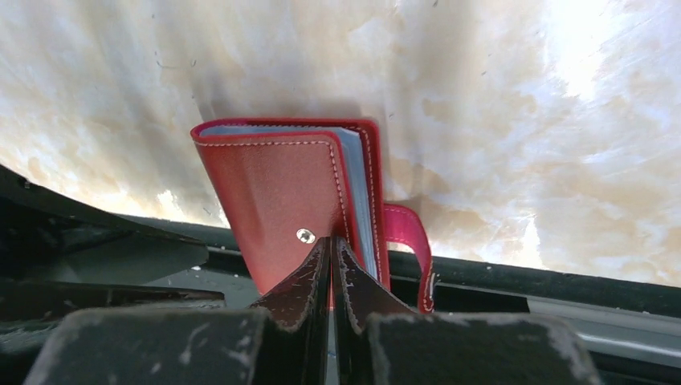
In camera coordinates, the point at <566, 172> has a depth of 12 centimeters.
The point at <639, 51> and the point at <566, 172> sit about 4 centimeters from each other.
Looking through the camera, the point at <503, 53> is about 11 centimeters away.
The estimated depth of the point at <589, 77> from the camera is 10 centimeters.
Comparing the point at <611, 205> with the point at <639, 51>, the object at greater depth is the point at <611, 205>.
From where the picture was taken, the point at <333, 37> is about 12 centimeters away.
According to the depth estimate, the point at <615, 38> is 10 centimeters from the camera.
